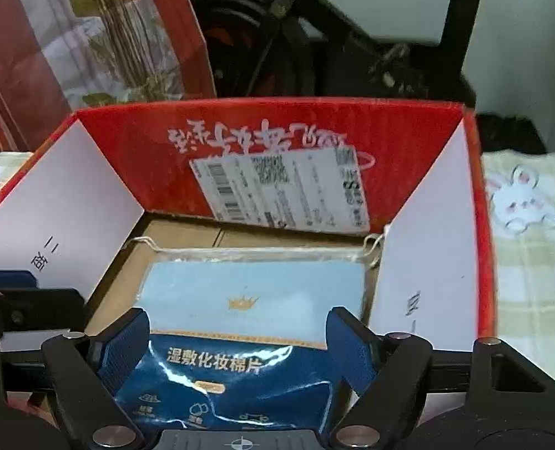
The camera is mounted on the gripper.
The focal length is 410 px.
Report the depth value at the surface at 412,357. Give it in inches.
~3.4 inches
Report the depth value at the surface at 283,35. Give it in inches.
~36.5 inches
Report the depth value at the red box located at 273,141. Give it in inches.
~11.0 inches
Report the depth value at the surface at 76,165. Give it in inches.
~12.3 inches
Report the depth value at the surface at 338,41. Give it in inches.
~35.2 inches
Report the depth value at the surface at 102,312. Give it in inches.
~12.4 inches
